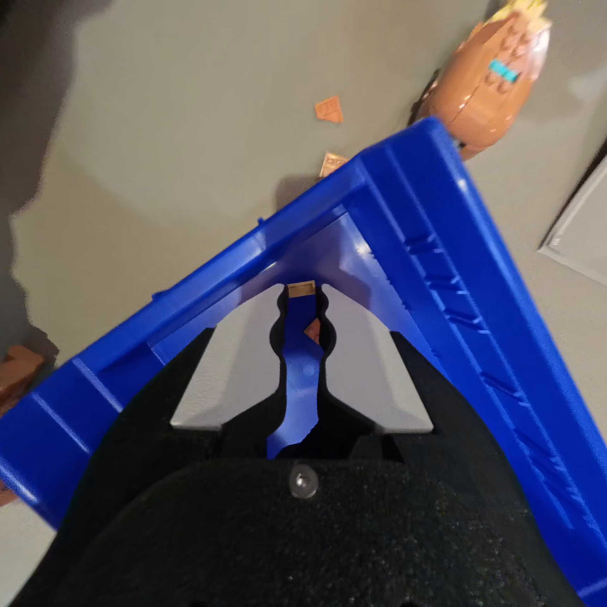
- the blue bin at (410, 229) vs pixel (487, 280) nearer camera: pixel (487, 280)
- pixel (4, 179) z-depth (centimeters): 17.7
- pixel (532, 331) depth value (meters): 0.098
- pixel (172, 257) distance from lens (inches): 7.5
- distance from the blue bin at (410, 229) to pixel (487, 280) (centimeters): 4.2
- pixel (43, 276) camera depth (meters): 0.190
